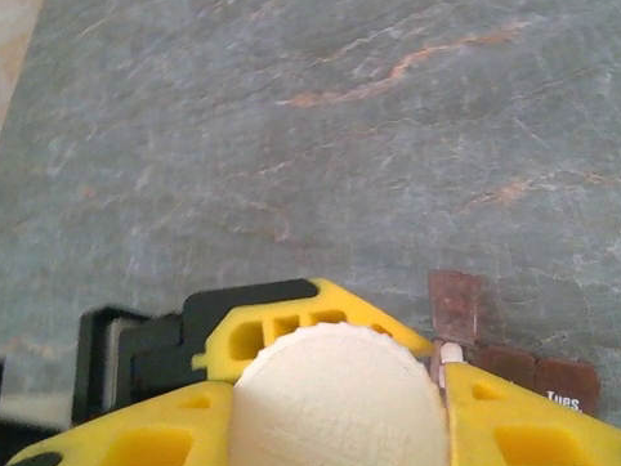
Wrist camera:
So how far away from us is the surface at <63, 453> in this picture?
[A] 6.6 centimetres [B] 1.6 centimetres [C] 0.8 centimetres [D] 3.3 centimetres
=> A
What's the distance to the surface at <235, 152> from the camera position?
[A] 39.5 centimetres [B] 15.0 centimetres [C] 24.4 centimetres [D] 64.1 centimetres
=> A
Depth estimate for the surface at <576, 80>, please.
[A] 27.5 centimetres [B] 13.0 centimetres [C] 18.9 centimetres [D] 9.0 centimetres
=> A
Given the surface at <563, 186> and the surface at <372, 218>, return the one farther from the camera.
[A] the surface at <372, 218> [B] the surface at <563, 186>
=> A
If I'm looking through this camera, how far away is the surface at <455, 175>?
[A] 54.8 centimetres [B] 30.5 centimetres
=> B
Estimate the true distance between the surface at <576, 80> and the surface at <63, 453>.
[A] 30.2 centimetres [B] 8.8 centimetres [C] 16.3 centimetres [D] 4.8 centimetres
=> A
